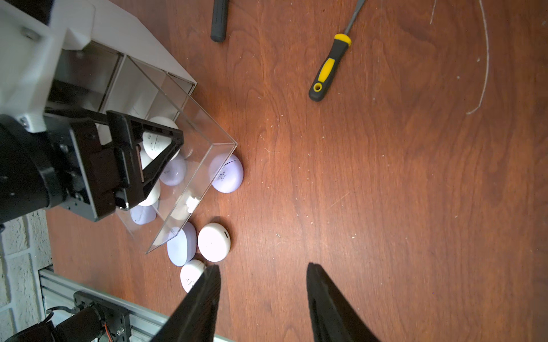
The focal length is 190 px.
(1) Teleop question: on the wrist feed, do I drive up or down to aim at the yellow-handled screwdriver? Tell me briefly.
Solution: Up in the wrist-cam view.
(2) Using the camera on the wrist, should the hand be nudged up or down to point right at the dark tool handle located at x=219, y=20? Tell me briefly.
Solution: Go up.
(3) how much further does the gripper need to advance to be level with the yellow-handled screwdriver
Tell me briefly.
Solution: Roughly 153 mm.
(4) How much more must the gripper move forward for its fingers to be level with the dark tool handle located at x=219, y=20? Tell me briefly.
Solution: Around 228 mm to go.
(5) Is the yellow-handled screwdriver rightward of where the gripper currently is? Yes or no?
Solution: yes
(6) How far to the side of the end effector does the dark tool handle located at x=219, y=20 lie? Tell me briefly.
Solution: 59 mm to the left, more or less.
